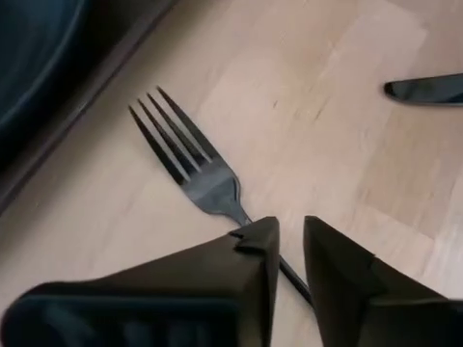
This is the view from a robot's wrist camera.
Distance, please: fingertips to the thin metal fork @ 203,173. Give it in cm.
6.3 centimetres
